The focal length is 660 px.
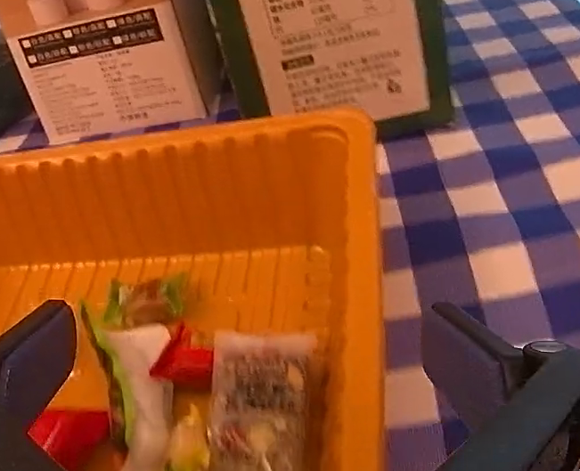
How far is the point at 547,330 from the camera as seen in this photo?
0.279 metres

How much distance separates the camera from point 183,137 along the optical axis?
12.78 inches

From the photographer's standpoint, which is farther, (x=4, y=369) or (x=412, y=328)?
(x=412, y=328)

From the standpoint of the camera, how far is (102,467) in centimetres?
26.7

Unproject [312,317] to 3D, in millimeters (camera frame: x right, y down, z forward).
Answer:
(11, 39, 312)

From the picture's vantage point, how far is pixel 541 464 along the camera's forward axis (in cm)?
7.2

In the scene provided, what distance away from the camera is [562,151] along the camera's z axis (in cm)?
35.8

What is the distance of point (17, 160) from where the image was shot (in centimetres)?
34.4

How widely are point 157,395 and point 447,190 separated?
189 millimetres

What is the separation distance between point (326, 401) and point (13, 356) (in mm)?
184

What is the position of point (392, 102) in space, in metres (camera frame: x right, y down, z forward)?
(0.061, -0.078, 0.388)

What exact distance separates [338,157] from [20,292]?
19.9 cm

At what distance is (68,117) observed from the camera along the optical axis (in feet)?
1.587

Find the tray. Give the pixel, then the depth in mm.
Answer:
(143, 151), 327 mm

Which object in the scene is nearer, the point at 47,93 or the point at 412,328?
the point at 412,328

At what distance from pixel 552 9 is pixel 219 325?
0.376 metres

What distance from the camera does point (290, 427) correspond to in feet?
0.821

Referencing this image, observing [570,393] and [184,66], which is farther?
[184,66]
